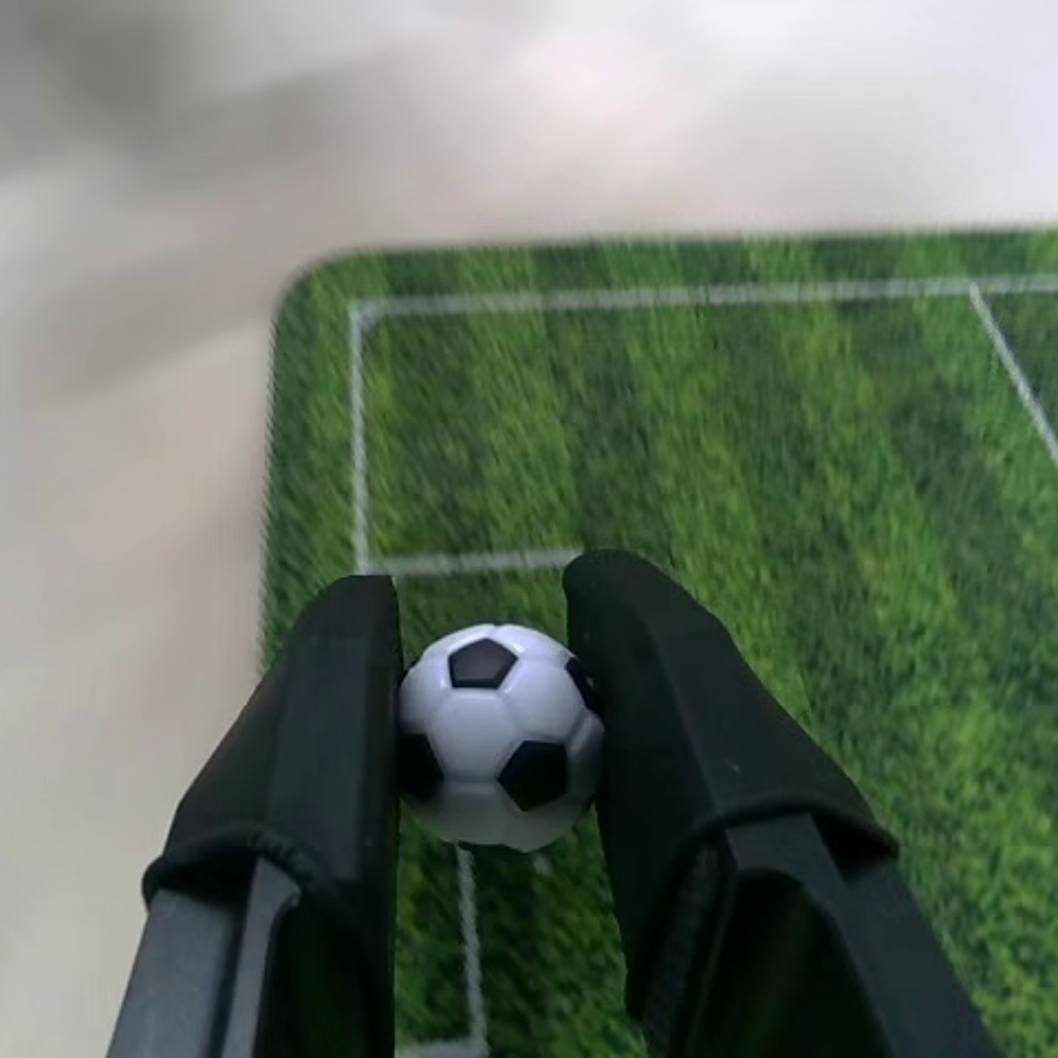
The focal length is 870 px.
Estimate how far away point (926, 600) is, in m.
0.128
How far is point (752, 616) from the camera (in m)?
0.127
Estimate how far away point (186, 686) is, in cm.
11.9
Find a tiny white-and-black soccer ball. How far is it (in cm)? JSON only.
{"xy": [501, 737], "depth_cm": 7.8}
